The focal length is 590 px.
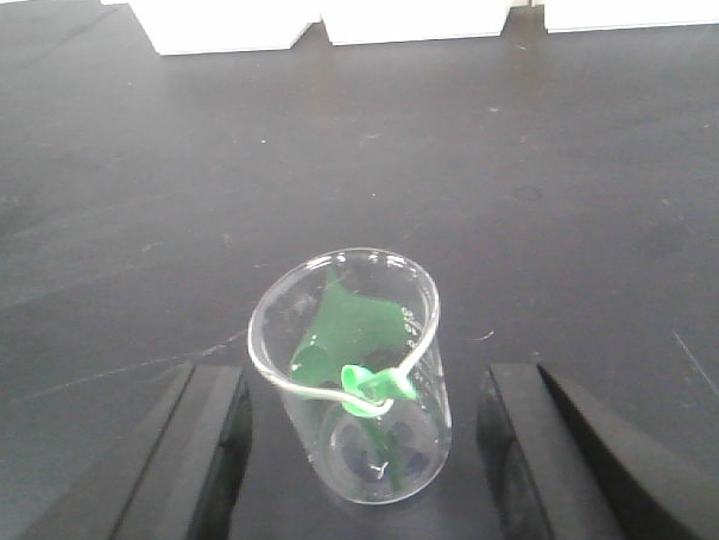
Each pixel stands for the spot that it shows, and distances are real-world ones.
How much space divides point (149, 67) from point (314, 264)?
0.391 m

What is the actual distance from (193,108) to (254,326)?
0.295 metres

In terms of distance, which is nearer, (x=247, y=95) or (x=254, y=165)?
(x=254, y=165)

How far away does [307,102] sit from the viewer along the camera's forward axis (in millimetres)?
381

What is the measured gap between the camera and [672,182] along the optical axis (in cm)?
25.6

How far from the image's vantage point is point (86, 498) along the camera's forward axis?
7.5 cm

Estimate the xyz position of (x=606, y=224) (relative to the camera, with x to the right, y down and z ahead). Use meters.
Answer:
(0.103, -0.019, 0.245)

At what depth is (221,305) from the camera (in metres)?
0.254

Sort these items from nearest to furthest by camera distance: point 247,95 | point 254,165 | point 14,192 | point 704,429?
point 704,429 → point 254,165 → point 14,192 → point 247,95

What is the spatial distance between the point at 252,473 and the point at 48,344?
0.123 m

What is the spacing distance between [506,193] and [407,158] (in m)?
0.062

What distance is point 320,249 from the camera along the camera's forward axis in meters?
0.267

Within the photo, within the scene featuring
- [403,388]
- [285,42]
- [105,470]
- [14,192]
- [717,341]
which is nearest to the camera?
[105,470]

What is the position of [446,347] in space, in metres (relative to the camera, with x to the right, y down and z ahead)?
(0.032, 0.028, 0.215)

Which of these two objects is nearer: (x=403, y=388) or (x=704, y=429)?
(x=403, y=388)

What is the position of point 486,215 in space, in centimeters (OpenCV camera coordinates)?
(5.7, -2.4, 26.4)

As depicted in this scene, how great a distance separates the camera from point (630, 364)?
7.63 inches

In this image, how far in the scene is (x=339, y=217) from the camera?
28.3 centimetres

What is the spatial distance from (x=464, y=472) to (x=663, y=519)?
11.5 centimetres

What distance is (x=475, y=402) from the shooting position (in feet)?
0.639

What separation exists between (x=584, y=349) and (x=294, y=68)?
0.310 metres

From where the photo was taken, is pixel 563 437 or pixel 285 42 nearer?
pixel 563 437

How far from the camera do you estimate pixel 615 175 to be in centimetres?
26.7
